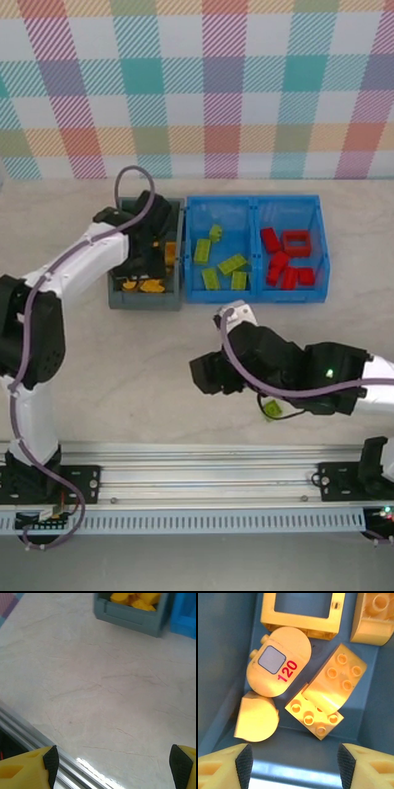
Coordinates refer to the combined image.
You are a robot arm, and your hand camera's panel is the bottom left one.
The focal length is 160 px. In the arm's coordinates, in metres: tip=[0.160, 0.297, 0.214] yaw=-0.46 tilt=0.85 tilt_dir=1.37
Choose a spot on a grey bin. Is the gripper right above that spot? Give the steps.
Grey bin: pixel (134, 616)
Going straight down, the gripper lands at: (148, 753)
Error right in the picture ≈ 0.002 m
Error up in the picture ≈ 0.239 m
Picture right, in the arm's axes = (cos(yaw), sin(yaw)) = (cos(-0.46), sin(-0.46)) = (0.896, -0.444)
Picture up, in the arm's axes = (-sin(yaw), cos(yaw)) = (0.444, 0.896)
Move = error right · picture right + error up · picture up = 0.002 · (0.896, -0.444) + 0.239 · (0.444, 0.896) = (0.108, 0.213) m
New position = tip + move = (0.160, 0.297) + (0.108, 0.213) = (0.268, 0.510) m
Length of the move = √(0.108² + 0.213²) = 0.239 m
Lined up (within 0.02 m)? 0.239 ≥ 0.02, so no
